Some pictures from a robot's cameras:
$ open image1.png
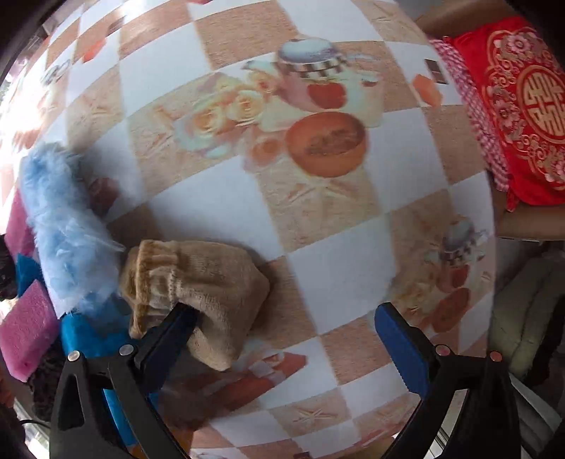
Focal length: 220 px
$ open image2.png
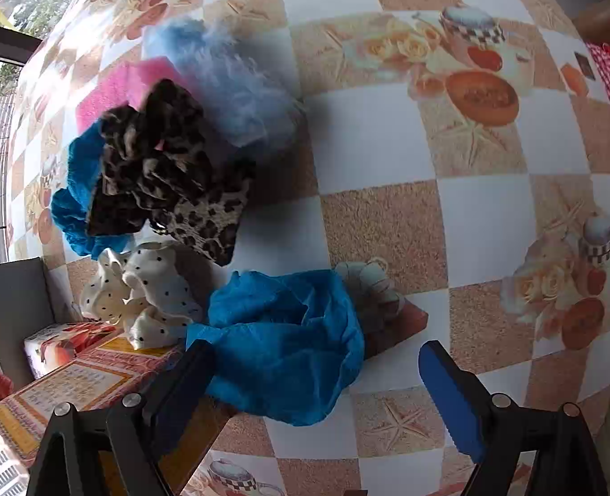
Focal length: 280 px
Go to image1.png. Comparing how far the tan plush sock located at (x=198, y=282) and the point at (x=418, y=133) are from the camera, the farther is the point at (x=418, y=133).
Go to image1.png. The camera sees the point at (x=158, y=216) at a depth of 0.12 m.
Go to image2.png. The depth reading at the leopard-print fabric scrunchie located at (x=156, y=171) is 0.10 m.
